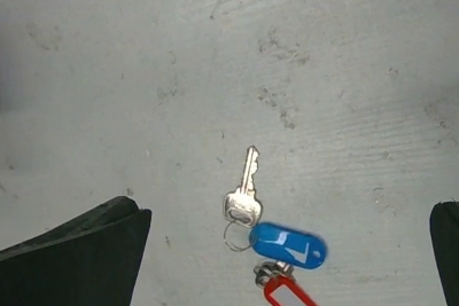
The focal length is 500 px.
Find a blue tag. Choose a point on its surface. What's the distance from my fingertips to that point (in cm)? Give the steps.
Where the fingertips would meet: pixel (285, 201), depth ≈ 14.9 cm
Blue tag: pixel (294, 246), depth ≈ 30.4 cm
Ahead = object depth - fingertip depth = 30.4 - 14.9 = 15.5 cm
Right of the fingertips ≈ 0.2 cm
Down from the fingertips ≈ 4.7 cm
Distance = √(ahead² + right² + down²) = √(15.5² + 0.2² + 4.7²) = 16.2 cm
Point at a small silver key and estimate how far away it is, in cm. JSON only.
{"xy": [243, 209], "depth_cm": 31.1}
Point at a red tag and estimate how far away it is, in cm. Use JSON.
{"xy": [284, 292], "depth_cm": 31.9}
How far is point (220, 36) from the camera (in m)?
0.280
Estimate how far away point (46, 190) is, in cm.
34.8
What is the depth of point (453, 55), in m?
0.251
